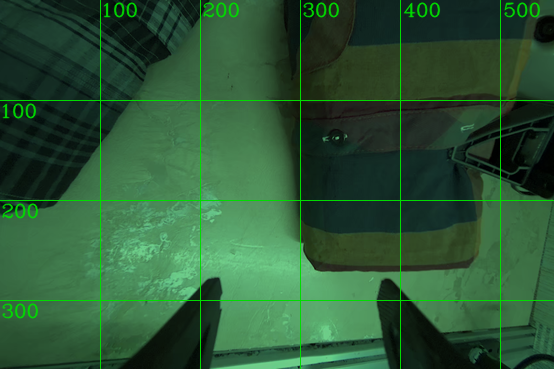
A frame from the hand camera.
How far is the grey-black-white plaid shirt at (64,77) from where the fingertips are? 182 millimetres
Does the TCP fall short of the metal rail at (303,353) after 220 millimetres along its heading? No
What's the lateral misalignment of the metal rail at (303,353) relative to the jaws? Right 9 millimetres
